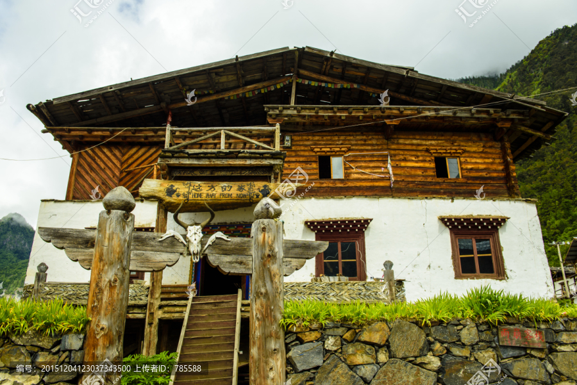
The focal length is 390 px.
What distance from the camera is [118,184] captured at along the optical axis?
48.4 ft

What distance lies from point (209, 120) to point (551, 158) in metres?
31.1

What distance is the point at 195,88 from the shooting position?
1538 centimetres

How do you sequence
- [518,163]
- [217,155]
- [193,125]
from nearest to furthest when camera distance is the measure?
[217,155] < [193,125] < [518,163]

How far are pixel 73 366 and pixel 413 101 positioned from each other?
14507mm

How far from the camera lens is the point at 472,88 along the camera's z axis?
14.6 meters

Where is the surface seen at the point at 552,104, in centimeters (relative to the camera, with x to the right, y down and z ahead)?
(2602, -866, 3800)

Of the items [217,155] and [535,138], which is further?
[535,138]

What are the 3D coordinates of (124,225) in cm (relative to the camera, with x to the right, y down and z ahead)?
(-246, 49, 575)

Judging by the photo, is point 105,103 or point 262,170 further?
point 105,103

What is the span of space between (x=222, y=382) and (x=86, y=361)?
9.24ft

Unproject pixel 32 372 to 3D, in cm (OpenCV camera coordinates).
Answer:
(-351, 247, 529)

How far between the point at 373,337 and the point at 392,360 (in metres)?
0.41

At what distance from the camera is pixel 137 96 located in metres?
15.0

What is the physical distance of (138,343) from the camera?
11586 millimetres

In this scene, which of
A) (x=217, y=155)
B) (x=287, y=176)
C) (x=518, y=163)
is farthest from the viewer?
(x=518, y=163)

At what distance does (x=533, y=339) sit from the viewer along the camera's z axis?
5.86 metres

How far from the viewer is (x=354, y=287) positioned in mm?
9852

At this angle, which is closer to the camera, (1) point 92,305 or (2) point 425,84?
(1) point 92,305

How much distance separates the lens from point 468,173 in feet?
47.9

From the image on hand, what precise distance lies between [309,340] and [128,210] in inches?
134

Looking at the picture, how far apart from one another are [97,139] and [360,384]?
13.7 meters

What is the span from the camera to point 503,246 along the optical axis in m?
12.9
